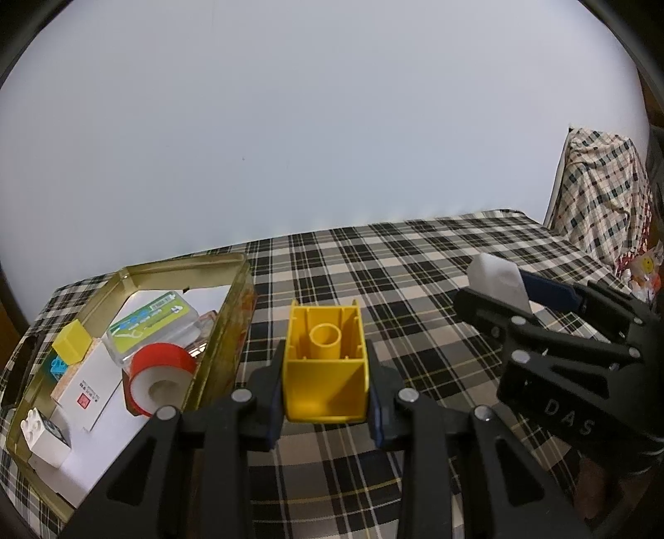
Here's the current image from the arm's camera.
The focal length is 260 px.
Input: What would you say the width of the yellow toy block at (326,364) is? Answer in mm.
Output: It measures about 34 mm.
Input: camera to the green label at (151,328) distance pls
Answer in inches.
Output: Roughly 6.2 in from the viewpoint.
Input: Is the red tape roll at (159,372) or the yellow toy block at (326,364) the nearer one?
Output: The yellow toy block sits closer.
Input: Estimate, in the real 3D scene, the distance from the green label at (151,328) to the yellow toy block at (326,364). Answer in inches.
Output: Approximately 5.7 in.
